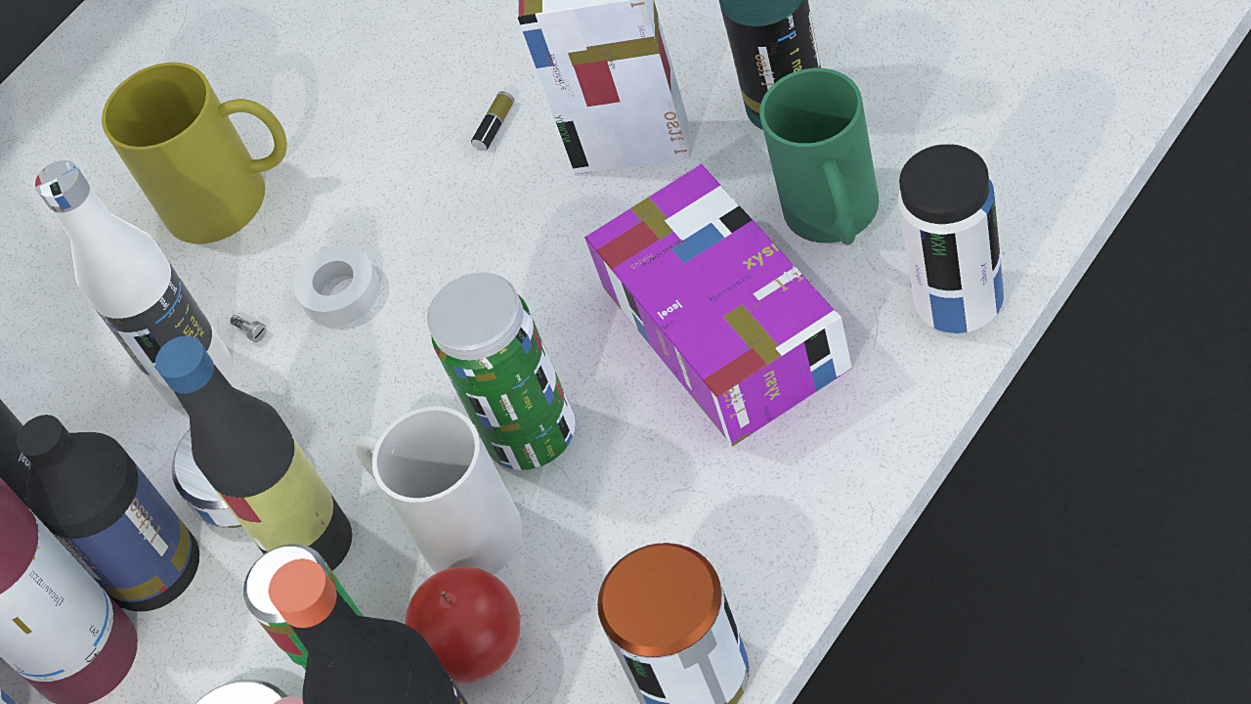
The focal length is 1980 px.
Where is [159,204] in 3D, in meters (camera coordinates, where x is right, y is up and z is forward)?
(-0.354, 0.112, 1.506)

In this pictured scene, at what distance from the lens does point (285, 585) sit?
98.5 centimetres

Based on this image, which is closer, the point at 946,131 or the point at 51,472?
the point at 51,472

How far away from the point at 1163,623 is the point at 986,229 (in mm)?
929

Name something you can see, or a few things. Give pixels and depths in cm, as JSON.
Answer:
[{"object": "bottle", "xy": [126, 277], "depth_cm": 133.2}, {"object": "bolt", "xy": [250, 329], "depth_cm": 145.9}]

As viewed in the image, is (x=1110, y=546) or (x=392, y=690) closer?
(x=392, y=690)

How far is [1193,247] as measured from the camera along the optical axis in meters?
2.302

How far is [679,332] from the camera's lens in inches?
51.79

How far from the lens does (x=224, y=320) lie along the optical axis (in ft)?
4.885

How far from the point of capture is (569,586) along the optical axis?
1298 millimetres

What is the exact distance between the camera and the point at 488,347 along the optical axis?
48.67 inches

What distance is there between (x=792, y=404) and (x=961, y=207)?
0.618 feet

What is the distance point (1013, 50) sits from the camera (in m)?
1.474

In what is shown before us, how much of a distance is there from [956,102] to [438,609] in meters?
0.547

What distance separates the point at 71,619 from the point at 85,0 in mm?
676

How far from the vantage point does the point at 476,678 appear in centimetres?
124.4

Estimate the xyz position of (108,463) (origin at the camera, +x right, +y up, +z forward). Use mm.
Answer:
(-330, -72, 1265)
